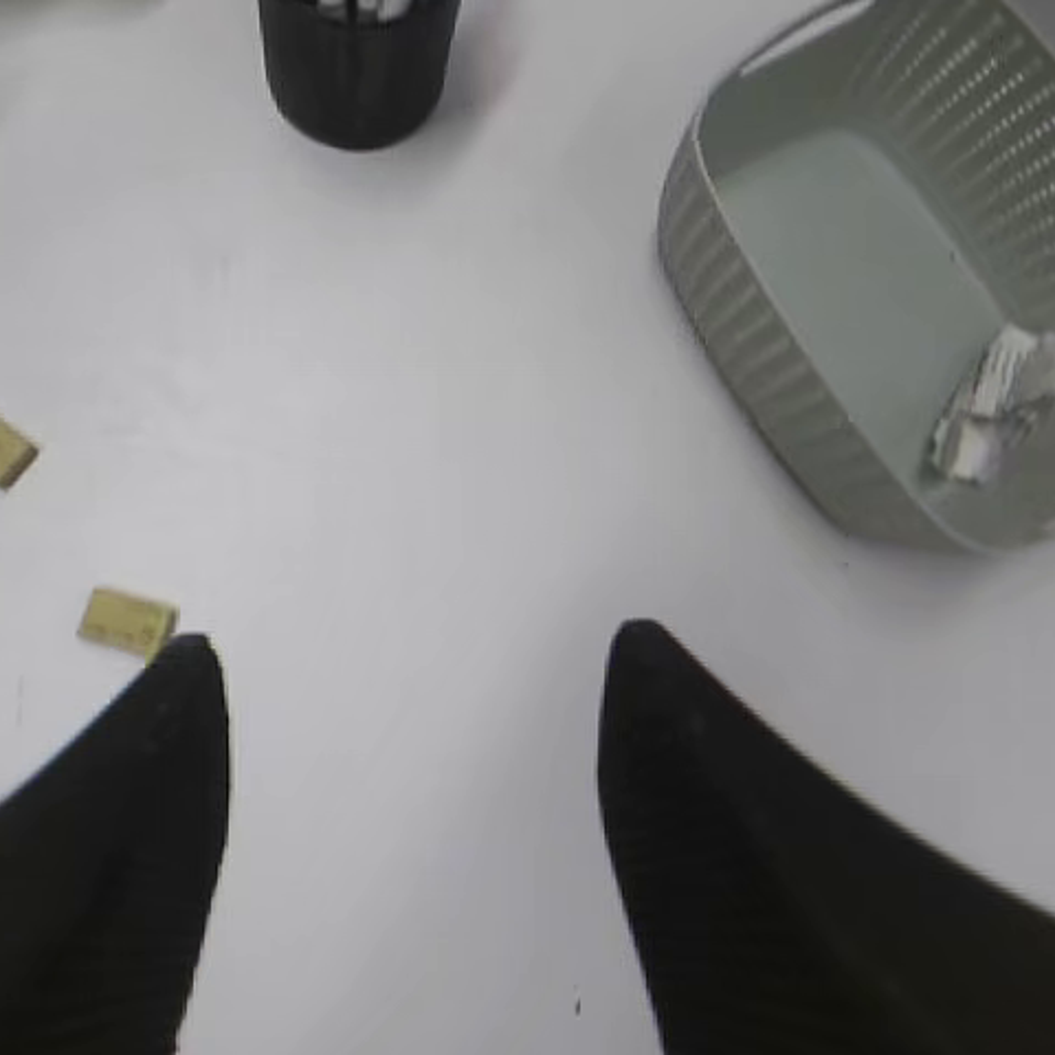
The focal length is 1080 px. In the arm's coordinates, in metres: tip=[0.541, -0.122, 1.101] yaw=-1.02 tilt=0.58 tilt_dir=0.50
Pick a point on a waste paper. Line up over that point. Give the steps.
Waste paper: pixel (998, 401)
Spot straight below the gripper: (380, 667)
Error right in the picture ≈ 0.256 m
Error up in the picture ≈ 0.108 m
Picture right, in the arm's axes = (cos(yaw), sin(yaw)) = (cos(-1.02), sin(-1.02)) = (0.523, -0.852)
Picture up, in the arm's axes = (-sin(yaw), cos(yaw)) = (0.852, 0.523)
Move = error right × picture right + error up × picture up = 0.256 × (0.523, -0.852) + 0.108 × (0.852, 0.523) = (0.226, -0.162) m
New position = tip + move = (0.541, -0.122) + (0.226, -0.162) = (0.767, -0.284) m
Distance to move = √(0.226² + (-0.162)²) = 0.278 m
Lined up before the move (within 0.02 m)? 0.278 ≥ 0.02, so no
